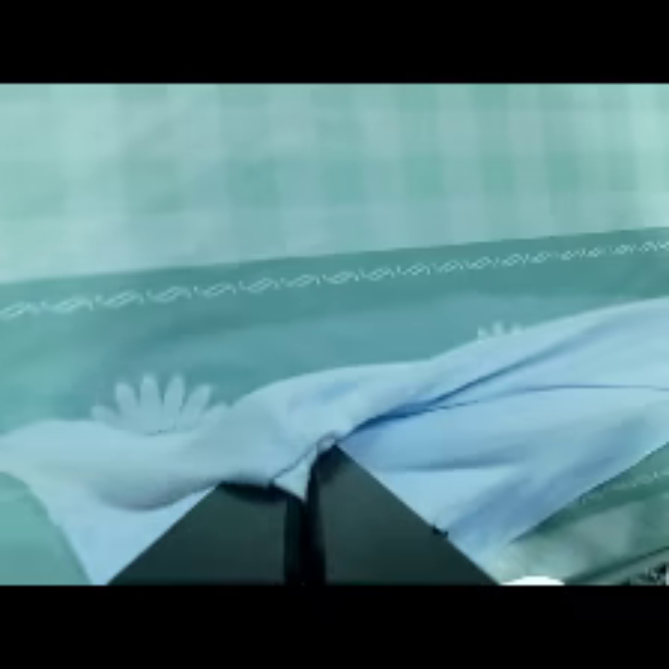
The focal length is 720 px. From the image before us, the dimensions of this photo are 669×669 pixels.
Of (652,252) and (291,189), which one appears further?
(652,252)

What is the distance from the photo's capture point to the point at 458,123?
2.008ft

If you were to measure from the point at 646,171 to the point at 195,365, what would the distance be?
1.585ft

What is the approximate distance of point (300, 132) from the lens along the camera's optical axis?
0.554 m

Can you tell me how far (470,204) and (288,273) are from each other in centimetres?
18.0

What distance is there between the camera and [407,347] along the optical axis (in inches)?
22.90

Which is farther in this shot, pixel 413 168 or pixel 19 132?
pixel 413 168

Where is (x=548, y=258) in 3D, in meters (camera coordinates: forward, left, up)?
(0.644, -0.212, 0.079)

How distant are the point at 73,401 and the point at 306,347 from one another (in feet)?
0.567

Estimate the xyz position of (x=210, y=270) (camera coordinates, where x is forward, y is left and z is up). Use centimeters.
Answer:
(51.9, 7.3, 5.5)

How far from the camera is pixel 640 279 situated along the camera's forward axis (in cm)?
68.8

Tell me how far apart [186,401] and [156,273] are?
0.093 m

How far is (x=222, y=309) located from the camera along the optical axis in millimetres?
521

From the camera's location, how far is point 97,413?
484 millimetres

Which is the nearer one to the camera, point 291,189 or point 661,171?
point 291,189

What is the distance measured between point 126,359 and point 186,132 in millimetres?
170

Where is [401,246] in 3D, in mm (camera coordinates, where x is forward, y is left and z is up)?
(584, -73, 81)

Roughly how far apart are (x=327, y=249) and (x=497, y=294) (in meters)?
0.164

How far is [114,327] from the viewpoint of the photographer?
1.606 feet

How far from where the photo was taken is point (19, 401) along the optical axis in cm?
46.2

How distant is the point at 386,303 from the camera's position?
575 mm
